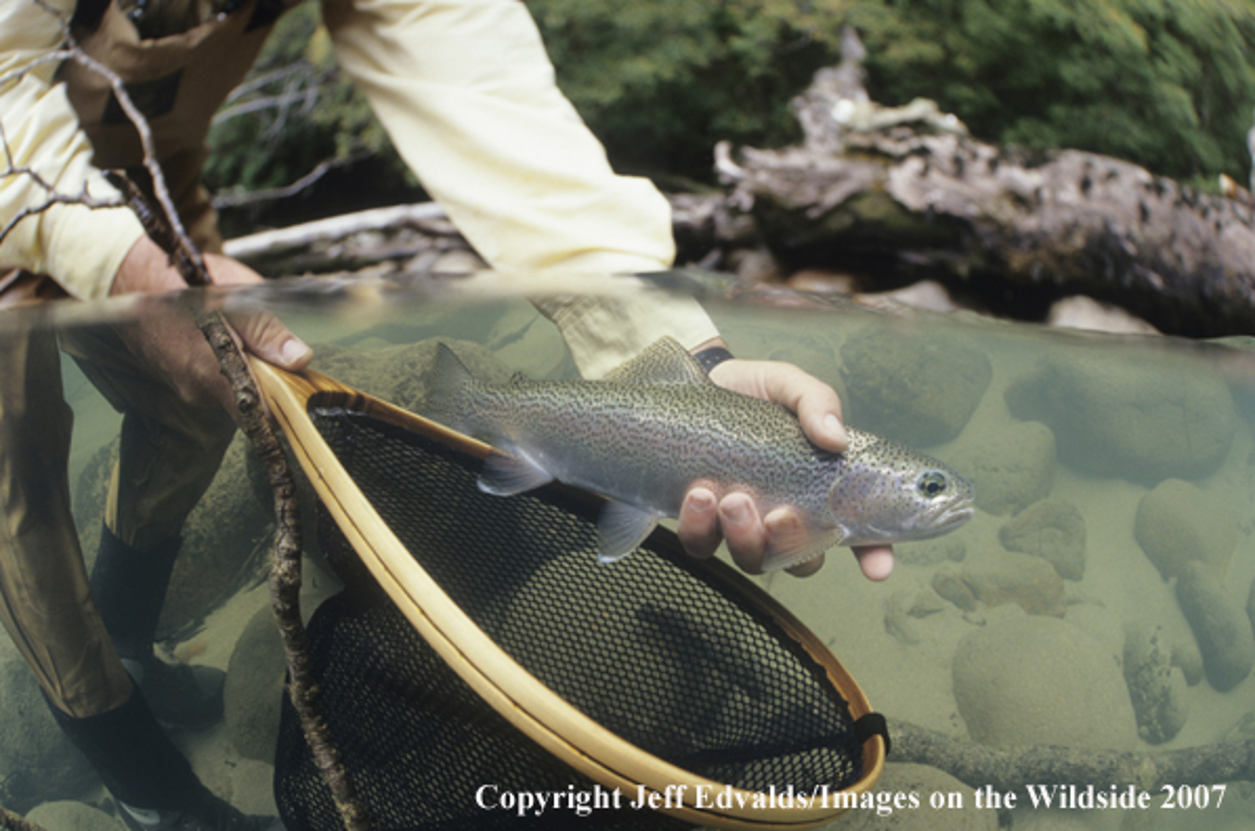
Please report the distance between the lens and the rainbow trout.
19.0 in
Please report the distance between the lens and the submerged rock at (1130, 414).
44.4 in
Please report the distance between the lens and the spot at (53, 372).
25.7 in
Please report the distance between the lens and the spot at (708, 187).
30.2 in
